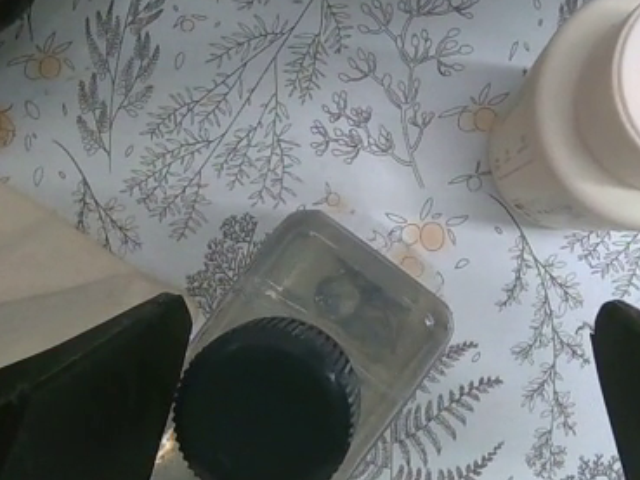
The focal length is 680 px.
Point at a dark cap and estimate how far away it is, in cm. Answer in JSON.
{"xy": [269, 394], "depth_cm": 12.5}
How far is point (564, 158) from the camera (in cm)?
17.9
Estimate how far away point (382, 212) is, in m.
0.304
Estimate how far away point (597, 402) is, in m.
0.302
